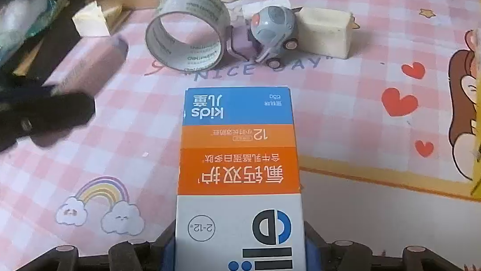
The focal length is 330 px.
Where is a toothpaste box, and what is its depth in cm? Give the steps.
Pixel: (239, 182)
Edge pixels: (176, 205), (302, 201)
Size in the image = sqrt((302 - 176)^2 + (205 - 201)^2) = 126 px
Actual size: about 4.8 cm
Depth = focal length * actual size / size in the image = 330 * 4.8 / 126 = 12.6 cm
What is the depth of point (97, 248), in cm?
26.0
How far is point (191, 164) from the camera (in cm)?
13.3
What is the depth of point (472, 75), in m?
0.27
